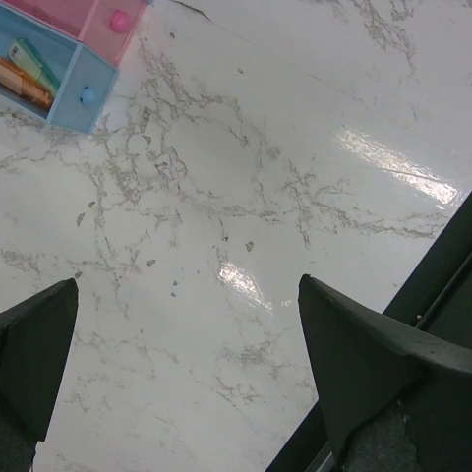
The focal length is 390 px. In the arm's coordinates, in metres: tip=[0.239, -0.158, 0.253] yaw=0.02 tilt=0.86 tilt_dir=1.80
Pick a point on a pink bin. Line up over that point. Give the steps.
Pink bin: pixel (102, 25)
Spot straight below the gripper: (247, 245)
Error right in the picture ≈ -0.120 m
Error up in the picture ≈ 0.199 m
Picture right, in the arm's axes = (cos(yaw), sin(yaw)) = (cos(0.02), sin(0.02)) = (1.000, 0.020)
Picture up, in the arm's axes = (-sin(yaw), cos(yaw)) = (-0.020, 1.000)
Move = error right × picture right + error up × picture up = -0.120 × (1.000, 0.020) + 0.199 × (-0.020, 1.000) = (-0.124, 0.197) m
Goal = tip + move = (0.239, -0.158) + (-0.124, 0.197) = (0.115, 0.039) m
Distance to move = √((-0.124)² + 0.197²) = 0.233 m
Lined up before moving (within 0.02 m)? 0.233 ≥ 0.02, so no
